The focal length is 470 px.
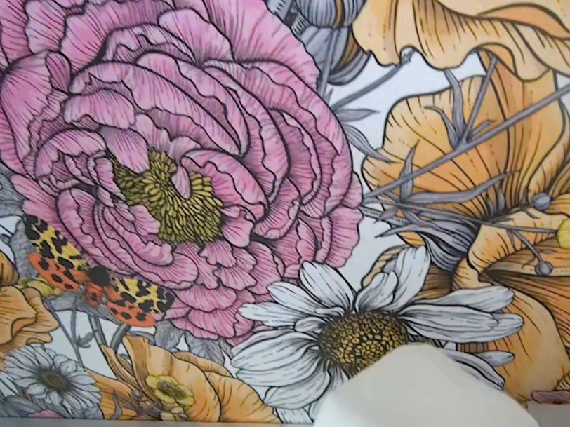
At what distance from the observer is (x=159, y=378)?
2.094 feet

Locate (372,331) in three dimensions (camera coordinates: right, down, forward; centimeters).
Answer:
(9.3, 11.9, 48.4)

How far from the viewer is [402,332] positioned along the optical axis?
0.470 metres

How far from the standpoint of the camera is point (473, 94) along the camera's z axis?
0.335 metres

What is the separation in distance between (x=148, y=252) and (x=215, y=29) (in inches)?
9.05

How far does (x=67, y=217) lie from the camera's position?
1.741ft

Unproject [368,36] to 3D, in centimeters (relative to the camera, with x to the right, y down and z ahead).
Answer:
(6.1, -11.3, 34.5)

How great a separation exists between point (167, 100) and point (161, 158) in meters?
0.052

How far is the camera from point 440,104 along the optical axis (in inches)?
13.67

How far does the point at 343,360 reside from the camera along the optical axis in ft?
1.705

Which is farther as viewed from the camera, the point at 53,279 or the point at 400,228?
the point at 53,279

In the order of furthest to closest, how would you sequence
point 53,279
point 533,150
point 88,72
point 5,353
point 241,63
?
1. point 5,353
2. point 53,279
3. point 88,72
4. point 241,63
5. point 533,150

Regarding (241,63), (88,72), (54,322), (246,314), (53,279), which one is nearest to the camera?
(241,63)

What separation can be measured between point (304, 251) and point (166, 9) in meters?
0.204

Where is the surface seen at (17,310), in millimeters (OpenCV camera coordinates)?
(-302, 115, 641)

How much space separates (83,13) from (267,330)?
0.303m

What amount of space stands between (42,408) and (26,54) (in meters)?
0.513

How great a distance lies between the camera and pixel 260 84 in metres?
0.392

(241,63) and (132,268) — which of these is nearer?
(241,63)

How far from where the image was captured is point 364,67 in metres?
0.356

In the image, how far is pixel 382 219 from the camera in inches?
16.21

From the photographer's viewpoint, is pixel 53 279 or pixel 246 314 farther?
pixel 53 279

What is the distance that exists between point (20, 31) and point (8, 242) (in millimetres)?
226
